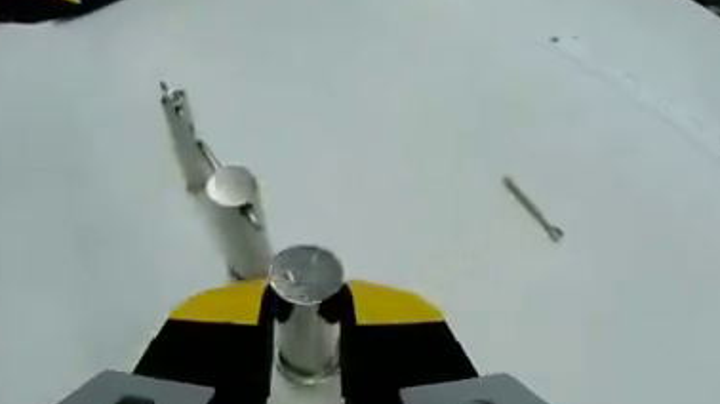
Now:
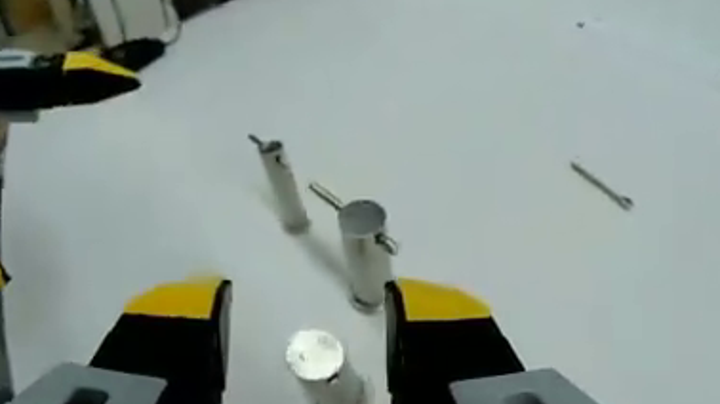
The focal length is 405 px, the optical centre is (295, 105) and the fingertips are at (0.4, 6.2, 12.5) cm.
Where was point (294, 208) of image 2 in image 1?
[193, 167]
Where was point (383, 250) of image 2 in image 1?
[248, 223]
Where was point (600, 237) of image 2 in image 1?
[521, 262]
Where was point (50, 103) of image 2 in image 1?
out of view
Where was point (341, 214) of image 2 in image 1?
[217, 177]
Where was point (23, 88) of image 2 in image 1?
out of view
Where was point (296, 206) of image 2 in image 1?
[195, 165]
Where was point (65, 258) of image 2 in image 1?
out of view
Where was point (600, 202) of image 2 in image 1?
[529, 227]
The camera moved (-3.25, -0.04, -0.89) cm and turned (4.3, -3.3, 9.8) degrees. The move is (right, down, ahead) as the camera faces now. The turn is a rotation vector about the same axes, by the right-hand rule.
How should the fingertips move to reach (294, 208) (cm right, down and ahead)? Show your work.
Match in image 1: (193, 167)
Lens distortion: small
Corrected for the turn = (193, 167) rotated by (-4.3, 3.3, -9.8) degrees = (231, 212)
Shift in x = 231 - 294 = -63 px
Pixels from centre = 231 - 295 = -64 px
Depth = (focal length * move right - pixels from centre * move ahead) / shift = (405 * (-3.25) - (-64) * (-0.89)) / (-63) = (-1316.25 - 56.96) / (-63) = -1373.21 / (-63) = 21.8 cm
Right of the camera = (x - centre x) * depth / focal length = (294 - 295) * 21.8 / 405 = -0.1 cm
Down from the camera = (y - centre y) * depth / focal length = (208 - 105) * 21.8 / 405 = 5.5 cm
Offset = (right, down, depth) - fingertips = (-0.1, 5.5, 21.8) - (0.4, 6.2, 12.5) = (-0.5, -0.7, 9.3) cm
If I closed now, would that point be between the fingertips? no
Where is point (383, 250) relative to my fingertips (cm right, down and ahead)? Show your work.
Match in image 1: (248, 223)
Lens distortion: small
Corrected for the turn = (248, 223) rotated by (-4.3, 3.3, -9.8) degrees = (294, 261)
Shift in x = 294 - 383 = -89 px
Pixels from centre = 294 - 295 = -1 px
Depth = (focal length * move right - pixels from centre * move ahead) / shift = (405 * (-3.25) - (-1) * (-0.89)) / (-89) = (-1316.25 - 0.89) / (-89) = -1317.14 / (-89) = 14.8 cm
Right of the camera ≈ 3.4 cm
Down from the camera ≈ 5.6 cm
Offset = (right, down, depth) - fingertips = (3.4, 5.6, 14.8) - (0.4, 6.2, 12.5) = (3.0, -0.6, 2.3) cm
If I closed now, would that point be between the fingertips? no
